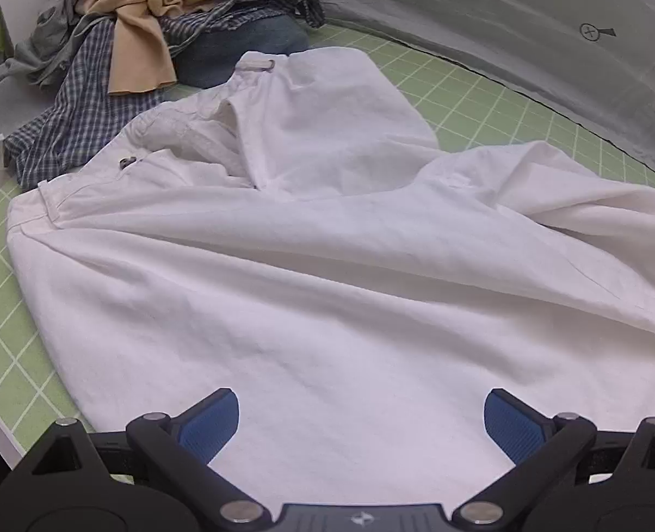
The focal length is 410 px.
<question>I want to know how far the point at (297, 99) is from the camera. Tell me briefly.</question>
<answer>Roughly 33.0 centimetres from the viewpoint.</answer>
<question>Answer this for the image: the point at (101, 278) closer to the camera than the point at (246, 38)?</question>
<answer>Yes</answer>
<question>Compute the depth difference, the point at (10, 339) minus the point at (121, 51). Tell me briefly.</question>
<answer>Something like -13.7 centimetres.</answer>
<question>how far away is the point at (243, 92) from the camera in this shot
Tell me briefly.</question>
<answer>About 34.1 centimetres from the camera.</answer>
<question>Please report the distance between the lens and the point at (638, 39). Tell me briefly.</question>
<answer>It's about 35.3 centimetres away.</answer>
